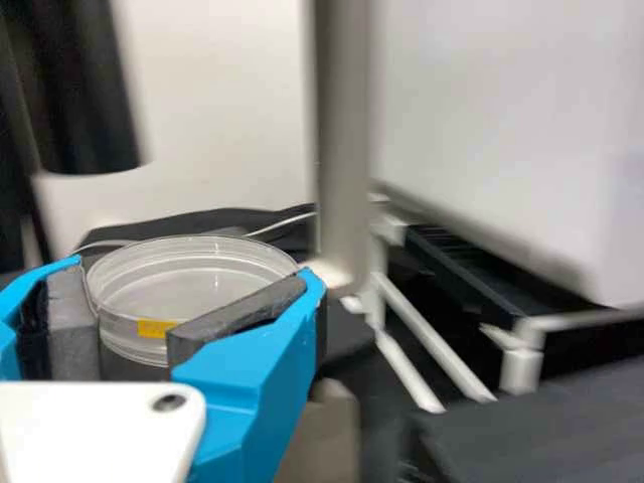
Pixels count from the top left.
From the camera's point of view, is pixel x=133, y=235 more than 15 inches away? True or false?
true
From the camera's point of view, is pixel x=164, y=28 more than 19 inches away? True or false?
true
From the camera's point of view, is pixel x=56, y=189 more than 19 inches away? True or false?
true
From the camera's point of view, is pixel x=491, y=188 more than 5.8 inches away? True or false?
true
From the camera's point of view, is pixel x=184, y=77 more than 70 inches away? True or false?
false
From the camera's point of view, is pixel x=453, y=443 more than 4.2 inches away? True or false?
true
